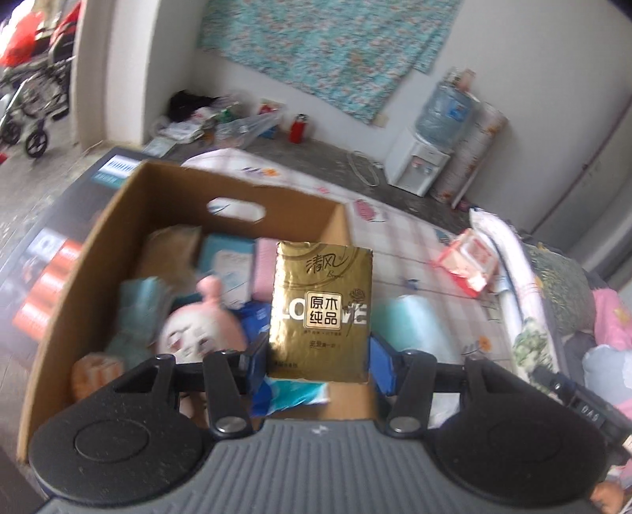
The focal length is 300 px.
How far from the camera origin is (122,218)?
28.8 cm

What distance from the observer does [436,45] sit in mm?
1242

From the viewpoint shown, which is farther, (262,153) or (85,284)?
(262,153)

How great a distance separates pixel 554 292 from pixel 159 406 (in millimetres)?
806

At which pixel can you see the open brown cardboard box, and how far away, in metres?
[119, 245], 0.291 metres

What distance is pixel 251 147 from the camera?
1.499 metres

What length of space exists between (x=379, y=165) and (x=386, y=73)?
63.3 cm

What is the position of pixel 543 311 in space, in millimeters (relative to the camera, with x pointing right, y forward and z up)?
(492, 508, -86)

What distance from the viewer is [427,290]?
1.720 ft

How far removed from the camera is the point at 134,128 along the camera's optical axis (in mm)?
1150

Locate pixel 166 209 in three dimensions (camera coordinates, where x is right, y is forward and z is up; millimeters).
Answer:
(-222, 382, 91)

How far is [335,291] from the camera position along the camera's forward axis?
0.134m

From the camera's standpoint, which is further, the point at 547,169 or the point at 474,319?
the point at 547,169

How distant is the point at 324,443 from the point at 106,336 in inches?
12.37

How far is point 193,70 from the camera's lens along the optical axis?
4.550 feet

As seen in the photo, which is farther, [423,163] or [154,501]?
[423,163]

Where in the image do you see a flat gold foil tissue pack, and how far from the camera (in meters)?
[321,312], 0.132 meters

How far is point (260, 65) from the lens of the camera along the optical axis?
139.4 cm
